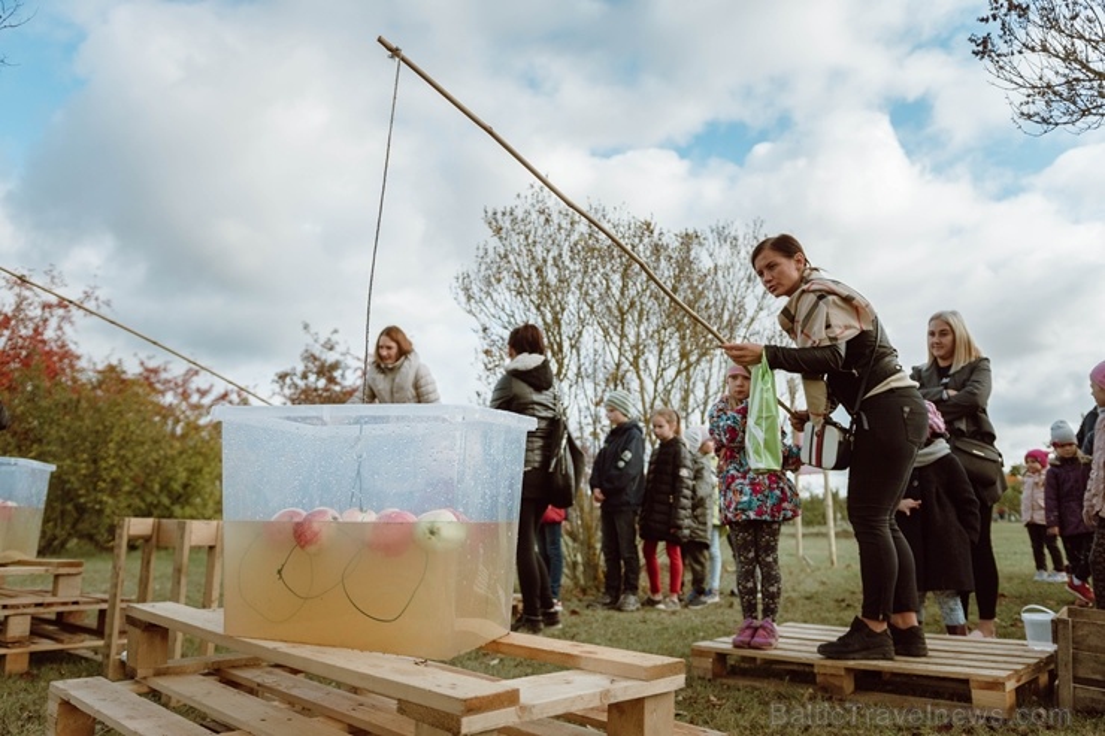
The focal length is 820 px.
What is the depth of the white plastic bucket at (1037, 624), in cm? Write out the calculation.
Edges: (1037, 604), (1037, 649)
Real size ≈ 22.0 cm
Apparent size = 649 − 604 = 45 px
Distance from the camera = focal length × real size ÷ apparent size = 820 × 22.0 ÷ 45 = 400.9 cm
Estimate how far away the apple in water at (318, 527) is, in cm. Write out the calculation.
Edges: (292, 530), (338, 530)
Real size ≈ 10.2 cm
Apparent size = 338 − 292 = 46 px
Distance from the camera = focal length × real size ÷ apparent size = 820 × 10.2 ÷ 46 = 181.8 cm
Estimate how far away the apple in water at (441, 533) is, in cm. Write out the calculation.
Edges: (415, 530), (467, 530)
Real size ≈ 11.2 cm
Apparent size = 467 − 415 = 52 px
Distance from the camera = focal length × real size ÷ apparent size = 820 × 11.2 ÷ 52 = 176.6 cm
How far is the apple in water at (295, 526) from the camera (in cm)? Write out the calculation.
Edges: (272, 521), (311, 521)
Real size ≈ 9.0 cm
Apparent size = 311 − 272 = 39 px
Distance from the camera = focal length × real size ÷ apparent size = 820 × 9.0 ÷ 39 = 189.2 cm
